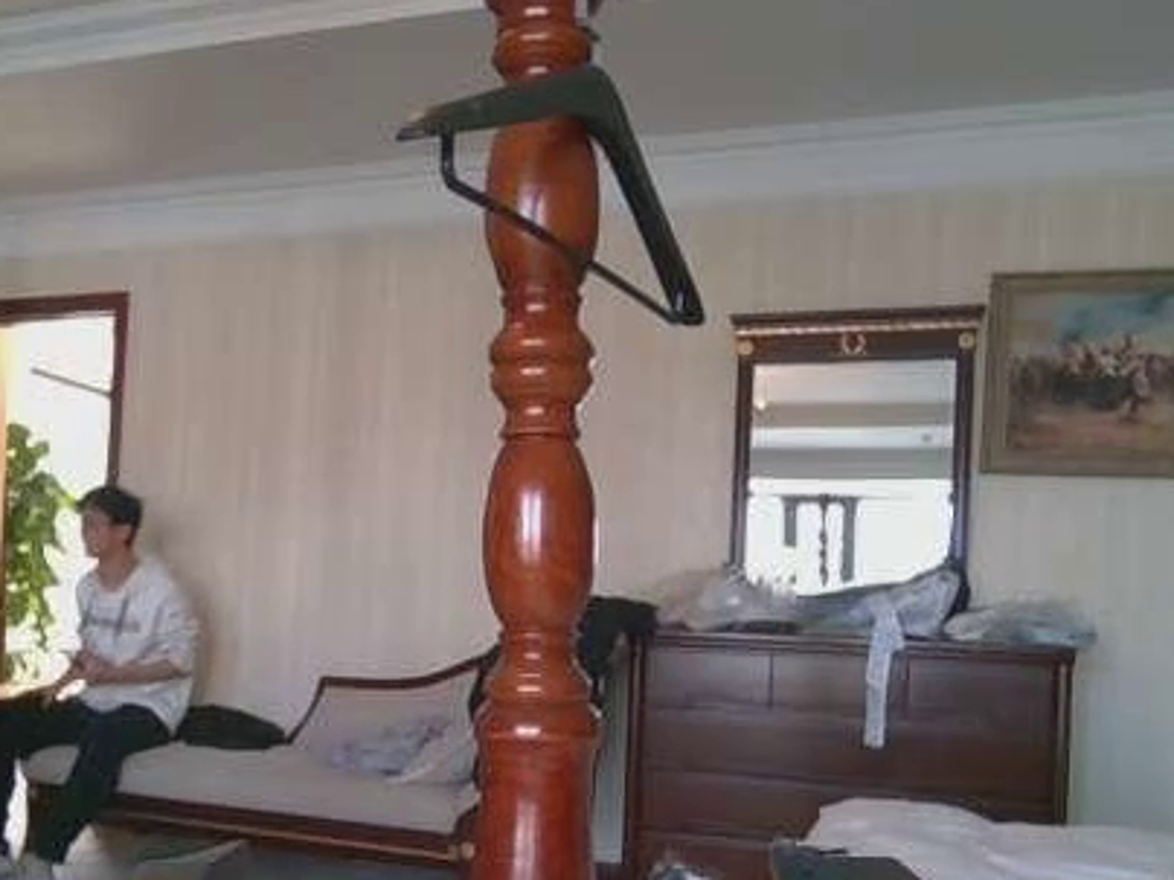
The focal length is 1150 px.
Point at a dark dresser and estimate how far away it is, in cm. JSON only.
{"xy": [742, 718], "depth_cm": 324.1}
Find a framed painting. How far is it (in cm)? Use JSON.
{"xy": [1117, 370], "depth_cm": 337.6}
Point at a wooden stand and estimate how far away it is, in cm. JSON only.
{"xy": [536, 875], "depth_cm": 78.1}
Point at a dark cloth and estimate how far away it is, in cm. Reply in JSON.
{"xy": [13, 730], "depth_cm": 349.4}
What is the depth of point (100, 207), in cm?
457.7
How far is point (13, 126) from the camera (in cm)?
390.5
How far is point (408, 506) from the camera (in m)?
4.107
